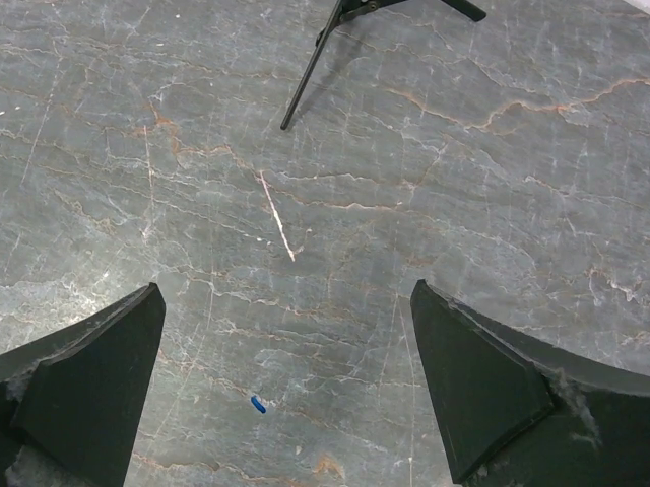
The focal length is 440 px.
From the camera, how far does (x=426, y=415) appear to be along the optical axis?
29.3 centimetres

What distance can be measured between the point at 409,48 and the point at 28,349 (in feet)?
1.108

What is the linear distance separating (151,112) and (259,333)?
175 mm

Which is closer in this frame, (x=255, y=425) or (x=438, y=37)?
(x=255, y=425)

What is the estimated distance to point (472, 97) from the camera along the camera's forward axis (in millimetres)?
344

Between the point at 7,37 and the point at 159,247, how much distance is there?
19.7cm

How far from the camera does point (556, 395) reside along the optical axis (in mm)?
70

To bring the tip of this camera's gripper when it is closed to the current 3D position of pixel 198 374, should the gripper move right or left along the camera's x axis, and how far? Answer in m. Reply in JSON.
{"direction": "left", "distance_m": 0.069}

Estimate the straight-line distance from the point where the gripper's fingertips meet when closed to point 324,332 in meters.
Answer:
0.151

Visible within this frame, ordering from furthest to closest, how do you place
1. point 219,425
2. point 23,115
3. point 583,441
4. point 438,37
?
point 438,37 → point 23,115 → point 219,425 → point 583,441

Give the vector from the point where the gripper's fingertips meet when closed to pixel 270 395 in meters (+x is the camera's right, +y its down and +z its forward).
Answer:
(-0.023, 0.081, 0.133)

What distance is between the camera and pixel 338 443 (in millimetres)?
282

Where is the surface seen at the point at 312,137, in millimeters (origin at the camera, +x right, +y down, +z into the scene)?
(-10, -77, 320)

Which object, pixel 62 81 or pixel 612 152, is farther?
pixel 612 152

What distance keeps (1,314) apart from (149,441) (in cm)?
12.7

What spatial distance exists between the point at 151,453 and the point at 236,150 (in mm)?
207

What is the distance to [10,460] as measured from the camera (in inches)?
2.57

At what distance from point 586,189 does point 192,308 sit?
30.0cm

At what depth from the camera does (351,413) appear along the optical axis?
0.286 metres

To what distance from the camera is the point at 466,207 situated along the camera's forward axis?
1.069 feet

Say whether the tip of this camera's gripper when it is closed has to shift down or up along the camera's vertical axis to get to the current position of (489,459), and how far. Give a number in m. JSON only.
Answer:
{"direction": "down", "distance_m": 0.028}

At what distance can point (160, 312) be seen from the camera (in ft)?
0.457

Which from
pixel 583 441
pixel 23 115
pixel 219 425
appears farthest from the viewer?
pixel 23 115

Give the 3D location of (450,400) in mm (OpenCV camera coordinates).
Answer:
(32, 40, 115)

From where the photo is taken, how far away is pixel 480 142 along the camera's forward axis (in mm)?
338

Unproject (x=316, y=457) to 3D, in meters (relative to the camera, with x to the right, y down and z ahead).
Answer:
(-0.006, 0.136, 0.278)
